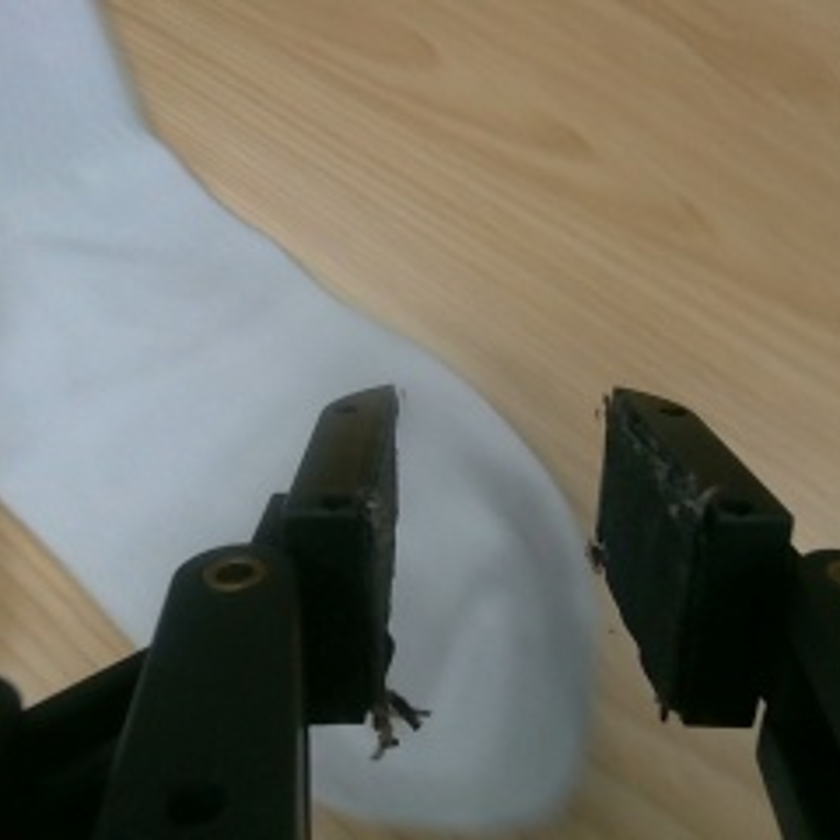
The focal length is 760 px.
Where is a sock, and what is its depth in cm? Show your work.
Position in the image: (96, 334)
Endpoints: (47, 537), (310, 276)
Size in the image = sqrt((310 - 47)**2 + (537 - 276)**2) = 371 px
Physical size ~ 8.2 cm
Depth = focal length * physical size / size in the image = 760 * 8.2 / 371 = 16.8 cm
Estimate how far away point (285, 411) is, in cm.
17.1
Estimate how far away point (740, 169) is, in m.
0.203
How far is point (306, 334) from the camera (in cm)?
17.8
